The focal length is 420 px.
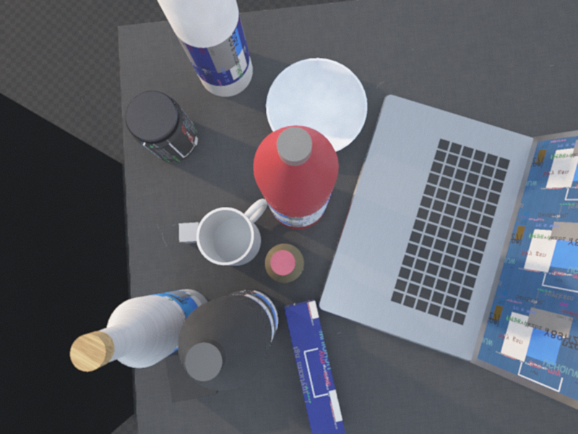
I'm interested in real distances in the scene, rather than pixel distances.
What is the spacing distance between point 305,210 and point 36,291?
0.824 metres

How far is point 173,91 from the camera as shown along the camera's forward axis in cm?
69.7

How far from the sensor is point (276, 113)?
2.191 ft

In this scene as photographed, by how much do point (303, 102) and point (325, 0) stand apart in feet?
3.716

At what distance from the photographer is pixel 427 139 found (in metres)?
0.662

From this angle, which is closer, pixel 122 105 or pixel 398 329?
pixel 398 329

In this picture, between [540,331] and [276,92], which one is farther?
[276,92]

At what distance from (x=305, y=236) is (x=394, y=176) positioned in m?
0.165

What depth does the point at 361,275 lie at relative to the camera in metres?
0.639

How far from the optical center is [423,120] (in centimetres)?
66.6

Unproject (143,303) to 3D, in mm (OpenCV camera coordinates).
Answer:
(-158, 94, 460)

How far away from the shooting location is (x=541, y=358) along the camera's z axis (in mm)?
533

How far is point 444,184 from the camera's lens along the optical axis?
0.651 metres

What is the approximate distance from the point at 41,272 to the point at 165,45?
25.44 inches

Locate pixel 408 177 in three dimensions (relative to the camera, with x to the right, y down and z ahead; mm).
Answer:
(185, -61, 655)

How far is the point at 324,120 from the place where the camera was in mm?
679

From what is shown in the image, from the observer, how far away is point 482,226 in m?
0.643

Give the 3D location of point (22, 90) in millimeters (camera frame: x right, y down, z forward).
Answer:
(-1010, -478, 1606)

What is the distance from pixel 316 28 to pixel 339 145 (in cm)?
21.0

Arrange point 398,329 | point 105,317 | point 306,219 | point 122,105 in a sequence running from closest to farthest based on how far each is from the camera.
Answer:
point 306,219
point 398,329
point 122,105
point 105,317

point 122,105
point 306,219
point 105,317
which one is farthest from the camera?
point 105,317

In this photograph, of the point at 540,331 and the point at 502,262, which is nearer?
the point at 540,331

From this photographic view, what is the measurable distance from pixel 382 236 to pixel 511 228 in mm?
193
